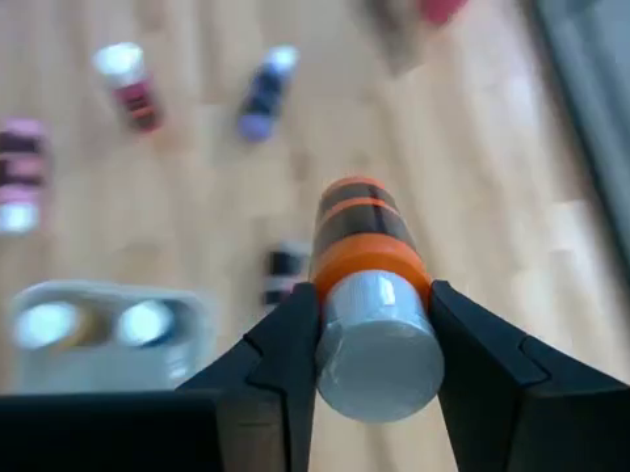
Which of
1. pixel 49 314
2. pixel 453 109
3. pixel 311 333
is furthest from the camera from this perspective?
pixel 453 109

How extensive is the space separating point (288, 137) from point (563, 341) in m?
0.375

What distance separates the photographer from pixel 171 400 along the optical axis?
36 millimetres

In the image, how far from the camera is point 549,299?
46.2 centimetres

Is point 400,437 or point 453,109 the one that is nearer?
point 400,437

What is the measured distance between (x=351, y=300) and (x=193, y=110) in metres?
0.411

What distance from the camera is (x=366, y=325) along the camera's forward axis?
8.2cm

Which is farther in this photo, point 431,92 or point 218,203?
point 431,92

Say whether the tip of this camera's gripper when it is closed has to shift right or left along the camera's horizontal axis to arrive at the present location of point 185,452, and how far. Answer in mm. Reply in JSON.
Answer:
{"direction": "left", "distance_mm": 28}

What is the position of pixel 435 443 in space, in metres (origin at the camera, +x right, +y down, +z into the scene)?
(0.117, 0.201, 0.407)

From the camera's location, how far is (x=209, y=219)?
426 mm

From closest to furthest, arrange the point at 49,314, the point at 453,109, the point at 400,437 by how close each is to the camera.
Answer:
the point at 49,314 → the point at 400,437 → the point at 453,109

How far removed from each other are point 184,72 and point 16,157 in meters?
0.178

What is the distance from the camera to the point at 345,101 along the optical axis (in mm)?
481

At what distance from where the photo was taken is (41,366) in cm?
37.3

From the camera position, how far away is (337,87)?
484mm

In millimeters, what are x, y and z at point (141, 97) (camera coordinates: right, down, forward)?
(-151, -121, 380)

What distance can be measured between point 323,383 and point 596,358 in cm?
49.2

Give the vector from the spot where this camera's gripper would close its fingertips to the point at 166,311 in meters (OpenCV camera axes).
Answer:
(-0.124, 0.037, 0.207)

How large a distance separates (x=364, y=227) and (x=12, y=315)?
386 millimetres

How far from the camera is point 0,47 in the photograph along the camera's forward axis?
43.5 cm

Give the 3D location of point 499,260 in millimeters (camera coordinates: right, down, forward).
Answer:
(205, 27, 464)

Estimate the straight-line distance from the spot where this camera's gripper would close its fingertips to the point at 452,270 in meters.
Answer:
0.369

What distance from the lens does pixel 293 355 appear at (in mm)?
69

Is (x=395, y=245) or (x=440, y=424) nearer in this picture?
(x=395, y=245)

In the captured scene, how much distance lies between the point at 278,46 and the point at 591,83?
57.54 inches

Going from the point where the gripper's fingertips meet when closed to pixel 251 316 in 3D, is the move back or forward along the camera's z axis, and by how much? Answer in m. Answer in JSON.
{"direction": "forward", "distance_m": 0.302}
